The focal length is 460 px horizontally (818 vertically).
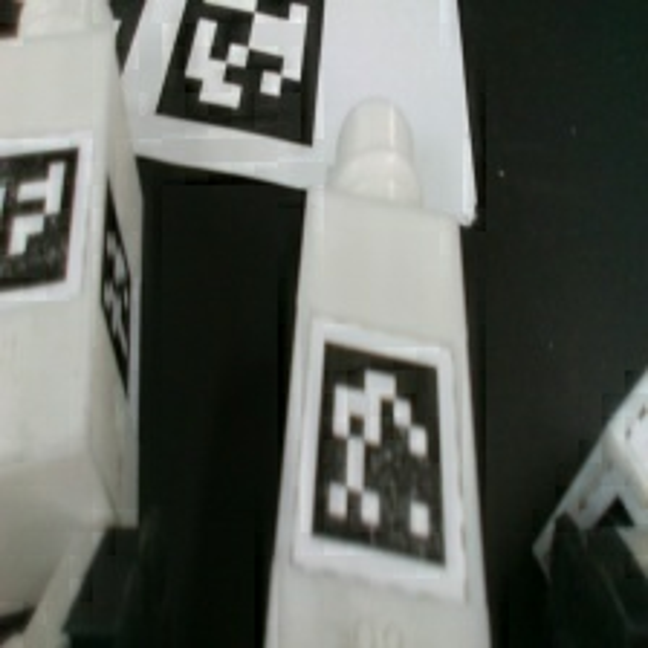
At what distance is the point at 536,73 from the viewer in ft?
0.537

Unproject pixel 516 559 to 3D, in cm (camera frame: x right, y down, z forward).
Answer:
(4.0, 2.9, 9.9)

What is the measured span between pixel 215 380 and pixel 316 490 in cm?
4.7

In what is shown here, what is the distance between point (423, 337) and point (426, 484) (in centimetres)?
1.6

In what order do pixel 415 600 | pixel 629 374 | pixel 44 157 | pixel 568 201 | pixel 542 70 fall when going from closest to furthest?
pixel 415 600, pixel 44 157, pixel 629 374, pixel 568 201, pixel 542 70

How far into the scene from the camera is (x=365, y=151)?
0.102 meters

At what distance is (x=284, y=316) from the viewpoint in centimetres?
11.6

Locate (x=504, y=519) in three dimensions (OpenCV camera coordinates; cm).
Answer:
(3.9, 2.5, 10.2)

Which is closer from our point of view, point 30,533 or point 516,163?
point 30,533

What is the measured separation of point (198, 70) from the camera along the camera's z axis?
147 mm

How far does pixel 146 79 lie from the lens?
0.143 metres

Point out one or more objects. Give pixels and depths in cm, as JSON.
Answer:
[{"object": "rounded peg", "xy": [377, 140], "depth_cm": 10.3}]

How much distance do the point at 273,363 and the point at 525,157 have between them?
0.091 metres

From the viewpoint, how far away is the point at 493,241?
0.434 ft

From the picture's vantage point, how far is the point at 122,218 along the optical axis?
102 millimetres

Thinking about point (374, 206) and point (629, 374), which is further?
point (629, 374)

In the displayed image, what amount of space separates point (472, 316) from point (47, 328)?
9.6 centimetres

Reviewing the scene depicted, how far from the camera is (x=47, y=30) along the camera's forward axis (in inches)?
4.26
